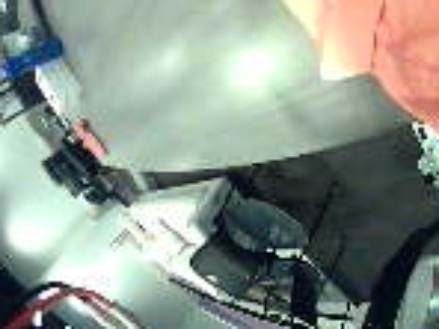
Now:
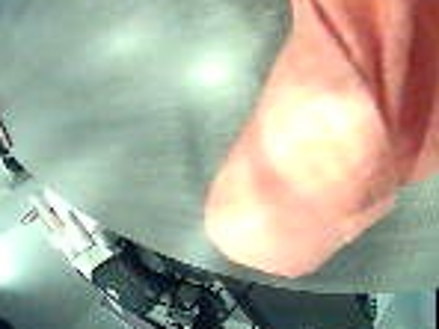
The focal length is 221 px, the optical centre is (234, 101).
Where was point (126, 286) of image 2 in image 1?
[223, 271]
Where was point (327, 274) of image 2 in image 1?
[372, 107]
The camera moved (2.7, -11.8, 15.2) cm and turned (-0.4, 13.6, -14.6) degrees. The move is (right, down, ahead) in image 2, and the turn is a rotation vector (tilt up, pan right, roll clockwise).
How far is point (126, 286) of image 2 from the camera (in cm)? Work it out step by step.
In image 1: (223, 271)
Lens distortion: too large to triangulate
Depth ≈ 92.0 cm
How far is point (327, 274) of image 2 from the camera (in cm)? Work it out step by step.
In image 1: (372, 107)
Lens distortion: too large to triangulate
Depth ≈ 16.6 cm
